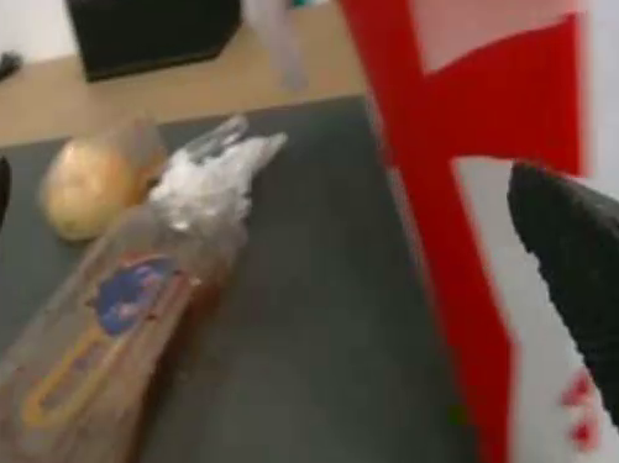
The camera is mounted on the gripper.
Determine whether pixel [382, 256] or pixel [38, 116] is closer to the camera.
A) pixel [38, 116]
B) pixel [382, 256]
B
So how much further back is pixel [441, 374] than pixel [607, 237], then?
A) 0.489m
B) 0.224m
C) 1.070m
B
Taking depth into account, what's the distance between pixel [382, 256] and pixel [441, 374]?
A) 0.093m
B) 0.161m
A
